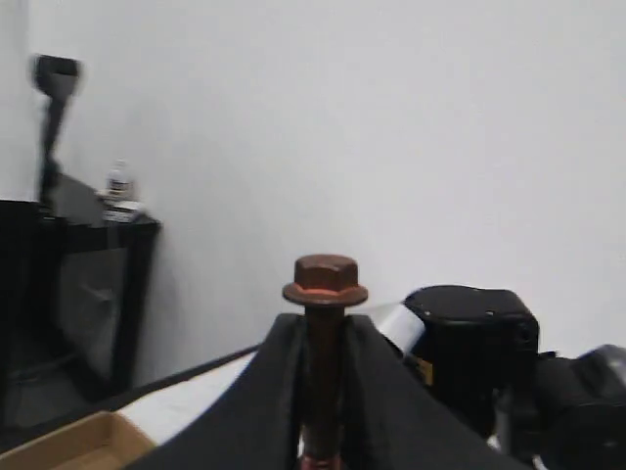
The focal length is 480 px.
nearer the camera? the surface at x=42, y=276 or the surface at x=525, y=108
Answer in a sentence.
Answer: Comparing the surface at x=42, y=276 with the surface at x=525, y=108, the nearer to the camera is the surface at x=525, y=108.
